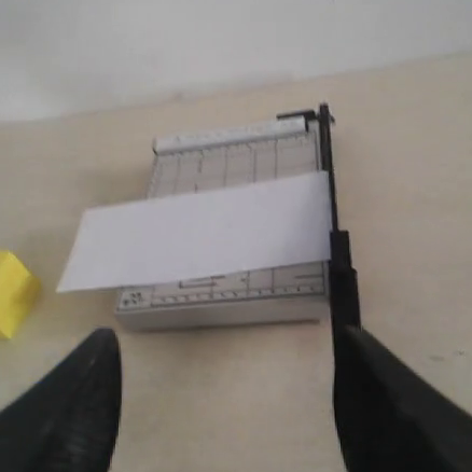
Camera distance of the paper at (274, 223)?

approx. 46.4 cm

